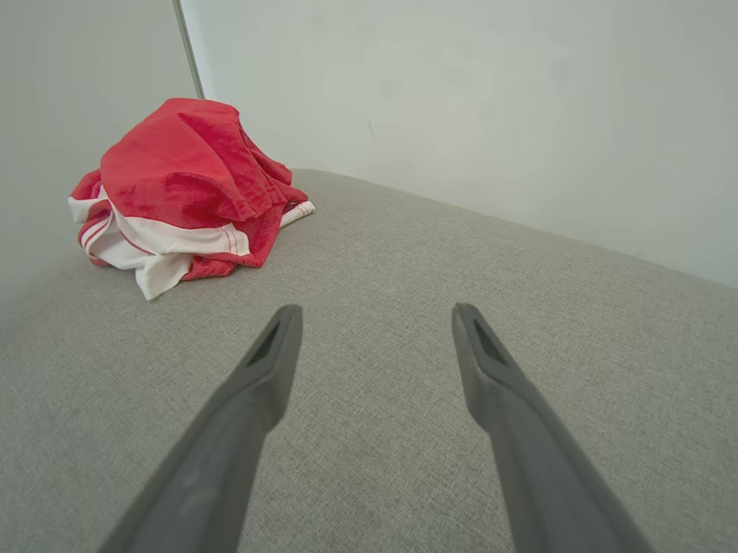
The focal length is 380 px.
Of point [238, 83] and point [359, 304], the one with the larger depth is point [238, 83].
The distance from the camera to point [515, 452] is 6.6cm.
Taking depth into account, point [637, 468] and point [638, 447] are 1.2cm apart.
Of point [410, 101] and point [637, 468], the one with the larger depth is point [410, 101].
